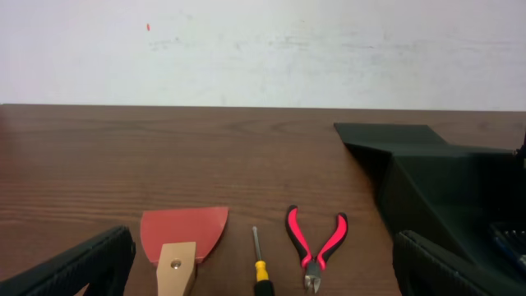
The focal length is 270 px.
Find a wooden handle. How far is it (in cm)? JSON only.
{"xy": [176, 266], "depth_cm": 25.6}
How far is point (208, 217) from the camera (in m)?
0.313
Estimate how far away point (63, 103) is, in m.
0.645
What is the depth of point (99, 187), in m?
0.371
